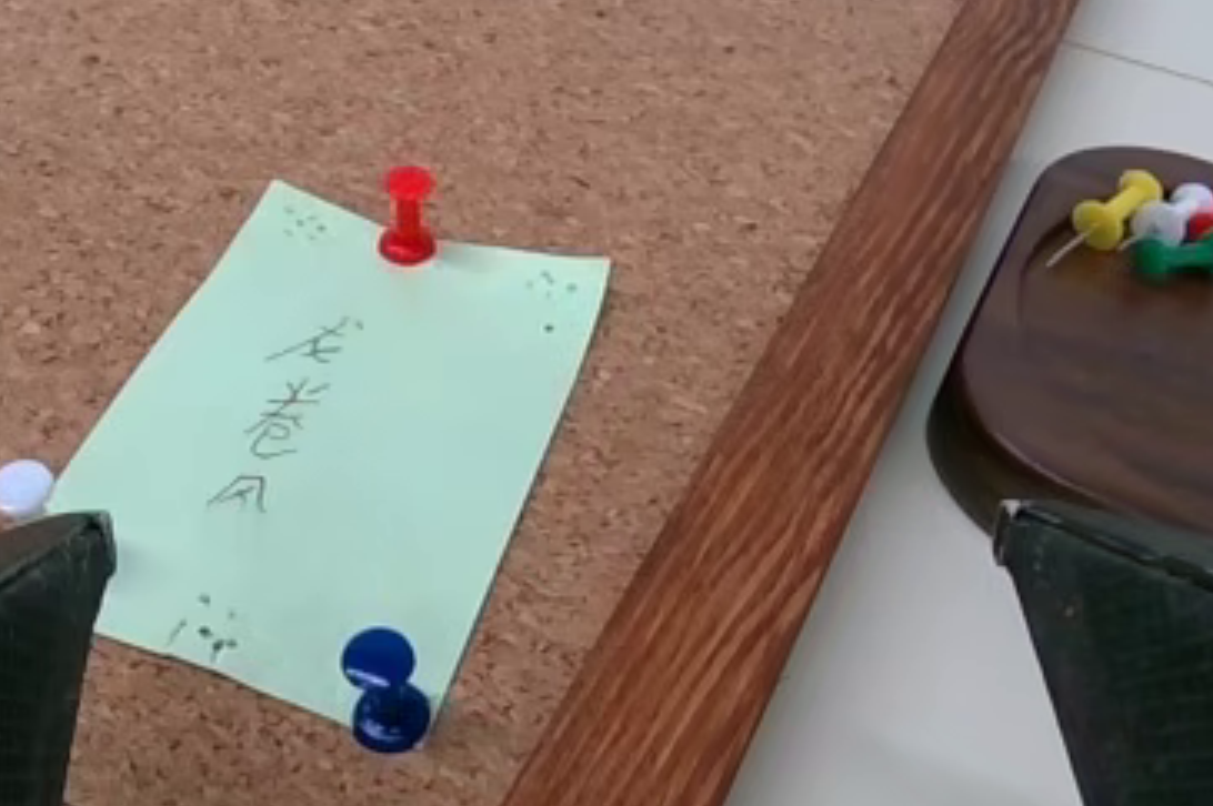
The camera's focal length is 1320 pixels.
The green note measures 5 cm across.
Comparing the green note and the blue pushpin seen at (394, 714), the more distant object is the green note.
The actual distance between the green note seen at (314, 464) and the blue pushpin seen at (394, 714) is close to 4 cm.
